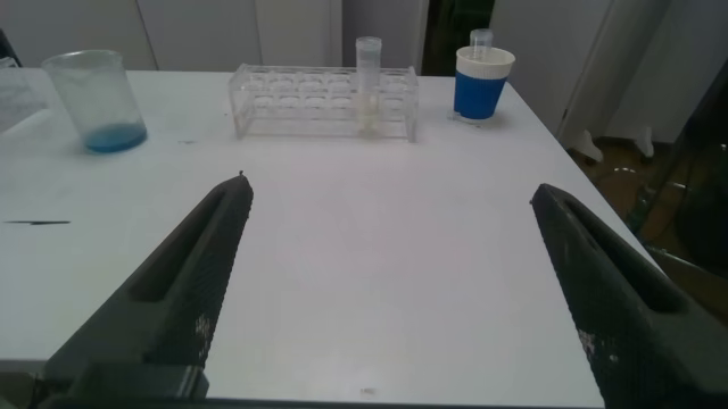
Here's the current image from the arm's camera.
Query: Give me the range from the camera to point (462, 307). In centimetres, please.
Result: 29.3 cm
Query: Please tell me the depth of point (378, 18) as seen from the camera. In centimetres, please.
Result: 119.7 cm
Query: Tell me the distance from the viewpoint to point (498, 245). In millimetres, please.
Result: 345 mm
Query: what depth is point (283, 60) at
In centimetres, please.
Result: 128.2 cm
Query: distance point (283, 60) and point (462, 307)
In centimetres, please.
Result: 120.5 cm
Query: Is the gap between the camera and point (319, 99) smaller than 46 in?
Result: yes
